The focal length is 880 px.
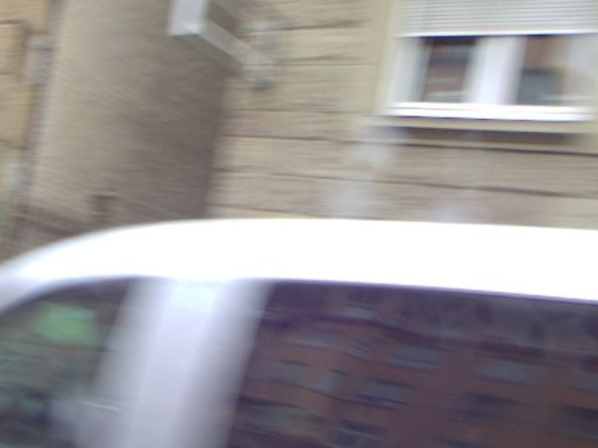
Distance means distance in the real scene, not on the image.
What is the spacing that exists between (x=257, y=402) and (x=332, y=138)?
17.7ft

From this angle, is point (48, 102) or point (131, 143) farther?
point (131, 143)

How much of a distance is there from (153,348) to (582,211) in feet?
15.4

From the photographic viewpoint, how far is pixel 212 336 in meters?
2.21

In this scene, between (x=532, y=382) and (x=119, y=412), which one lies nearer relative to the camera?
(x=532, y=382)

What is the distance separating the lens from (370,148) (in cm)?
721

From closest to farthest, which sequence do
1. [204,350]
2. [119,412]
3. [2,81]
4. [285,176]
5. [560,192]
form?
1. [204,350]
2. [119,412]
3. [560,192]
4. [285,176]
5. [2,81]

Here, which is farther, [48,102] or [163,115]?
[163,115]

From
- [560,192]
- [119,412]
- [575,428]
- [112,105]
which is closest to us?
[575,428]

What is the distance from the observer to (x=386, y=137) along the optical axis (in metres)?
7.12

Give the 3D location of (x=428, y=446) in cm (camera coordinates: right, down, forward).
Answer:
(52, 86, 345)

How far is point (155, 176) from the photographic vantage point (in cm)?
1159

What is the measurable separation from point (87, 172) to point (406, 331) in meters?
9.15

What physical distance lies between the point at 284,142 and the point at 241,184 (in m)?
0.54

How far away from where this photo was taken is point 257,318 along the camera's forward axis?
218 centimetres

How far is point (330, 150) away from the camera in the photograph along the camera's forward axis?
7.39m

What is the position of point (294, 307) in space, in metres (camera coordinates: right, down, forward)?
(-0.01, 0.19, 2.10)

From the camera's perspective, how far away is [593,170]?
6.33 metres

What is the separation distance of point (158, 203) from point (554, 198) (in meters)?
6.41

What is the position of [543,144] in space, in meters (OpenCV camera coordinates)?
(1.76, -0.54, 6.49)

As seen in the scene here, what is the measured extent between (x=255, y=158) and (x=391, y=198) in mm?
1353

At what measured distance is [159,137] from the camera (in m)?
11.7

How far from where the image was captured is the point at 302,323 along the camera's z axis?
80.4 inches
